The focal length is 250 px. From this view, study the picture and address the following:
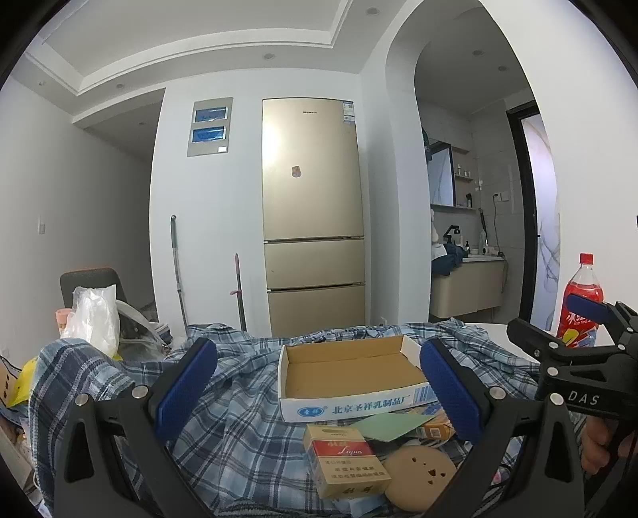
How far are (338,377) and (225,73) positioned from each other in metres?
2.264

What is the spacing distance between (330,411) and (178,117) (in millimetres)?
2138

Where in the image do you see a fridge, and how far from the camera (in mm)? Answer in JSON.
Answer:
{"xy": [313, 215], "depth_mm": 1224}

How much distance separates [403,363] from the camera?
1.366ft

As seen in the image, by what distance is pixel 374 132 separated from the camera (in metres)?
1.559

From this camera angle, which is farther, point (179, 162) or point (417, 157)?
point (179, 162)

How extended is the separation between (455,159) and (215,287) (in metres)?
2.339

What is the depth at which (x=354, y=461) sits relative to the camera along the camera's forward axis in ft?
0.521

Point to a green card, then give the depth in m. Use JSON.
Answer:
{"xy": [391, 424], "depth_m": 0.238}

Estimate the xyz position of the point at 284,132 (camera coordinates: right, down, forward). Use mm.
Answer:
(-182, -724, 1145)

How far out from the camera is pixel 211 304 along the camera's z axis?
65.47 inches

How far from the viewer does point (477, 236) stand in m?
1.988

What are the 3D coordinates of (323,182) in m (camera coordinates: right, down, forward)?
(0.026, -0.445, 1.213)

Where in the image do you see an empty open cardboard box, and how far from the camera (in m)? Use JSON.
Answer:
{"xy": [351, 370], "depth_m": 0.406}

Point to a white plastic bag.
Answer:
[93,318]

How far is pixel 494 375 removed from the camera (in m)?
0.311

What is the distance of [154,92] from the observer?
138.2 cm

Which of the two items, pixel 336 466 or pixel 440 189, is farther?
pixel 440 189

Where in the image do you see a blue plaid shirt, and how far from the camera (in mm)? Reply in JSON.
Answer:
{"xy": [239, 438], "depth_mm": 217}

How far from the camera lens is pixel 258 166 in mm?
1617

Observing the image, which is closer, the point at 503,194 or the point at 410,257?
the point at 410,257

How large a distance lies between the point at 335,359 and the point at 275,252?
0.847 metres
